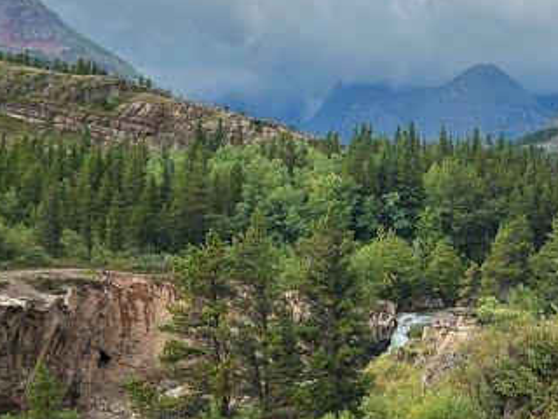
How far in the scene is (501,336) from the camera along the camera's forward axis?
35828 millimetres

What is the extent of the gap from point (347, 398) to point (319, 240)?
847 cm

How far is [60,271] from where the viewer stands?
63.8 meters

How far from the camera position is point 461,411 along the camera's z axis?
71.4 ft

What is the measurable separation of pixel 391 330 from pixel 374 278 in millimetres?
5973

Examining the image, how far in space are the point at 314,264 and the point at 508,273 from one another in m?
42.5

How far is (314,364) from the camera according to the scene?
122 ft

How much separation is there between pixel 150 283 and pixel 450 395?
4949cm

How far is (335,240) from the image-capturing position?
39.8 metres

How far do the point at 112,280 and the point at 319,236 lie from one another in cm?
3157

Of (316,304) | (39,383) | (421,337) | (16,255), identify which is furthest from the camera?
(16,255)

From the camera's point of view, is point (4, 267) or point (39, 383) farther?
point (4, 267)

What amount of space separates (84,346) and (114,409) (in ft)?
18.1

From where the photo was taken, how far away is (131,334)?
2528 inches

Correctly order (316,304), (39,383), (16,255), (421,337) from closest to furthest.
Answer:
(39,383), (316,304), (421,337), (16,255)

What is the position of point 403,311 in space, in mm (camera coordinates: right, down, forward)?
(14171, 11425, 79309)

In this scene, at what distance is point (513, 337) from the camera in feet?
112

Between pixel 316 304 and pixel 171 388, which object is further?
pixel 171 388

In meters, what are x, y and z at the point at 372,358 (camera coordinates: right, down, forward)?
(8.48, 13.23, 63.60)

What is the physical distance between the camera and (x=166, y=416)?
40.5m

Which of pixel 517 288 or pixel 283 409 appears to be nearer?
pixel 283 409

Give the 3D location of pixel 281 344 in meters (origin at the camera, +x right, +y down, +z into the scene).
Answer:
(0.26, 7.25, 39.07)

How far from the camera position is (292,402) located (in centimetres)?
3778
